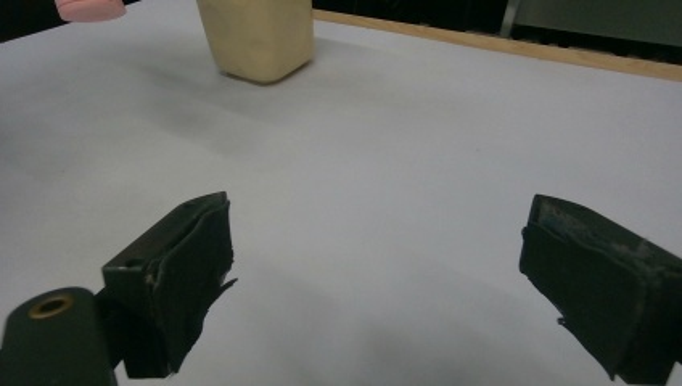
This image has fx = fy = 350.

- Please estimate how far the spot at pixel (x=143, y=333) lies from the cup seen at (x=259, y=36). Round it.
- Just about 11 inches.
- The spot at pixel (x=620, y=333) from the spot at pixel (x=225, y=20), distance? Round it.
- Roughly 13 inches in a straight line.
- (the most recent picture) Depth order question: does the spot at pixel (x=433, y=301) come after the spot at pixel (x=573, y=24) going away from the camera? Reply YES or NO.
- NO
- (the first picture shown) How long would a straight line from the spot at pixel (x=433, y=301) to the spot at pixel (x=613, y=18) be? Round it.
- approx 65 inches
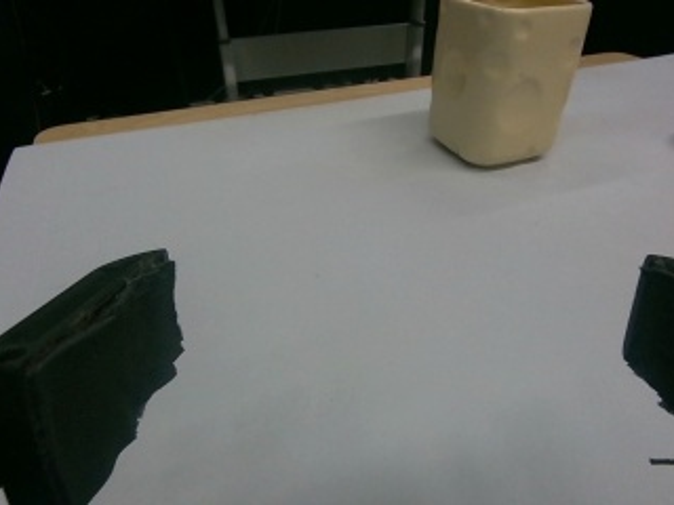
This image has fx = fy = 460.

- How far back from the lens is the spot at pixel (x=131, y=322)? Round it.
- It's 3 inches away.
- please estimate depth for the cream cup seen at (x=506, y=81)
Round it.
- Estimated at 12 inches.
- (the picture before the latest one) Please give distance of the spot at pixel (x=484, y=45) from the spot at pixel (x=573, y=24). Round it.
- About 51 inches.
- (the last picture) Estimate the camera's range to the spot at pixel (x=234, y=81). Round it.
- About 65 inches.
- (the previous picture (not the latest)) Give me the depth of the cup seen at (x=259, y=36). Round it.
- Close to 12 inches.
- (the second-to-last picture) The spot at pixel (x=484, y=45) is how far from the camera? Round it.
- Its depth is about 17 inches.
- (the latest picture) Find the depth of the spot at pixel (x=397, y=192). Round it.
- Close to 13 inches.
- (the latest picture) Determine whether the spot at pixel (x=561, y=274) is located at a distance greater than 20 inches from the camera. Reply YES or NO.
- NO
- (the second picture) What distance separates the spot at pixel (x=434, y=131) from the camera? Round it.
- It's 15 inches away.
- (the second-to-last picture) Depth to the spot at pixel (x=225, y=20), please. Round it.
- The spot at pixel (x=225, y=20) sits about 12 inches away.
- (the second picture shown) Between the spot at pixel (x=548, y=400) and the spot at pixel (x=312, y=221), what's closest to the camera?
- The spot at pixel (x=548, y=400), by the look of it.
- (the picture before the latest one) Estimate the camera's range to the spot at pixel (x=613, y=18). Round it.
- That's 51 inches.
